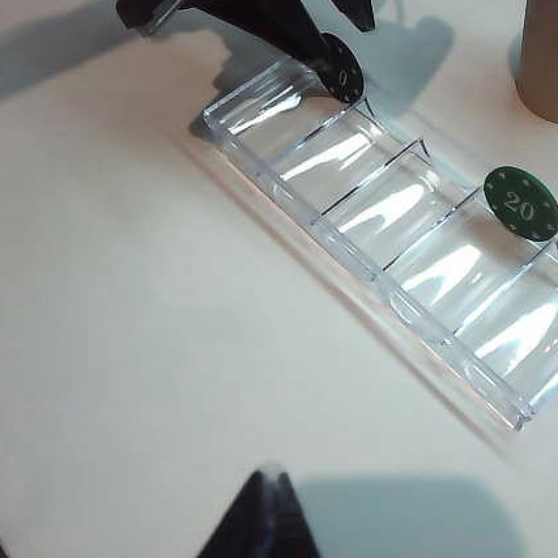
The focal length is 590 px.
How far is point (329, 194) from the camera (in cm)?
29.7
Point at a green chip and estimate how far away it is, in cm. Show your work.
Location: (522, 201)
Endpoints: (491, 172), (553, 234)
Apparent span = sqrt((553 - 491)^2 + (234 - 172)^2) = 88 px
Physical span: about 3.7 cm
Distance from the camera = focal length * physical span / apparent span = 590 * 3.7 / 88 = 24.8 cm
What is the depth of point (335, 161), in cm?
30.7
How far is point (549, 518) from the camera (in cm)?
21.7
